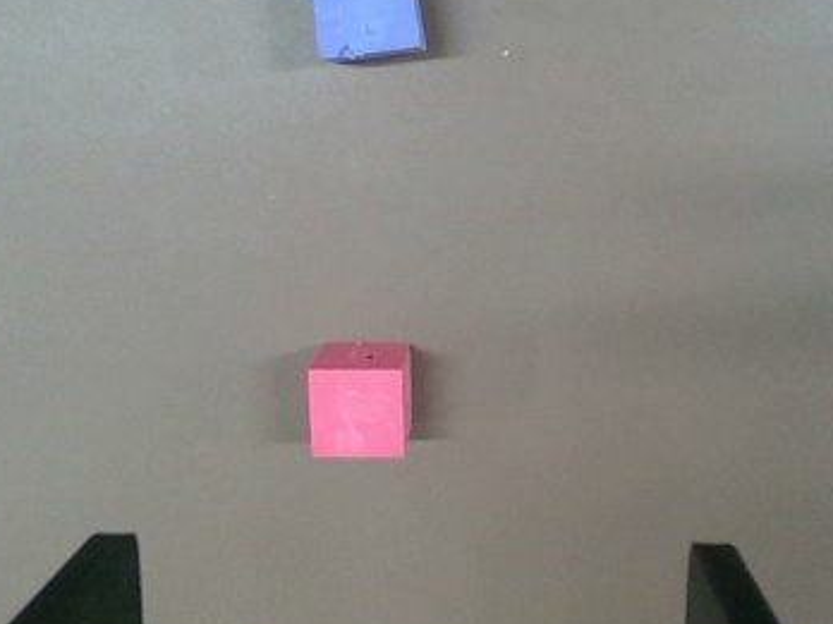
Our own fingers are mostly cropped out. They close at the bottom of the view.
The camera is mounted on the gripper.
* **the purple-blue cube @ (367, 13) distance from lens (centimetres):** 54.5
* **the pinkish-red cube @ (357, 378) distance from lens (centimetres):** 59.4
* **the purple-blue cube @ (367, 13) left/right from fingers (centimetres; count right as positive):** -5.3
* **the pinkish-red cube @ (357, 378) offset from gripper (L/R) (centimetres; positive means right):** -6.5
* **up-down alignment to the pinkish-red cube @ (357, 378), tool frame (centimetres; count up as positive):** -6.1
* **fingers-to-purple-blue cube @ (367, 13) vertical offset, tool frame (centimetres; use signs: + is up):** 16.4
